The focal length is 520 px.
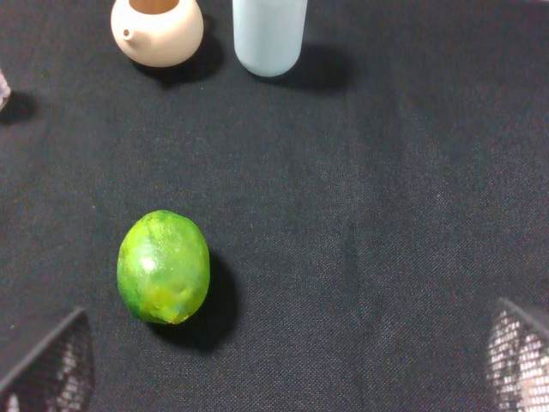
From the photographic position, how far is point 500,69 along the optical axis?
55.6cm

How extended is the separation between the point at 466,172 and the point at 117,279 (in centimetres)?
31.3

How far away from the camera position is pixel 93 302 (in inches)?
15.09

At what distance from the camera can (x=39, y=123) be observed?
1.556 ft

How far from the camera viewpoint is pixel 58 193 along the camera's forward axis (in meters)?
0.433

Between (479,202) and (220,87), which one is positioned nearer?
(479,202)

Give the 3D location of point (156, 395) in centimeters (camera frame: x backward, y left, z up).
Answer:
(-35.0, 8.0, -12.5)

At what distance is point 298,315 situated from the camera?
387mm

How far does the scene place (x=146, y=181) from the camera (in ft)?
1.463

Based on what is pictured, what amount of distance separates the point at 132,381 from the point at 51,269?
0.359 ft

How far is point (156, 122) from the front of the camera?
1.590ft

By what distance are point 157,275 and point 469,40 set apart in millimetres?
440

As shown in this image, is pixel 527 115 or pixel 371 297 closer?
pixel 371 297

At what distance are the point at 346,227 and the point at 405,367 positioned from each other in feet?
0.392

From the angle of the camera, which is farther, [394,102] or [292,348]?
[394,102]

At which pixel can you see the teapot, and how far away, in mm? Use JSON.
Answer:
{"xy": [157, 32], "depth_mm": 481}

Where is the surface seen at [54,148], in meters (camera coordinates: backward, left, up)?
(-0.459, 0.193, 0.051)

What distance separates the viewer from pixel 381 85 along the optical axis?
1.745 ft
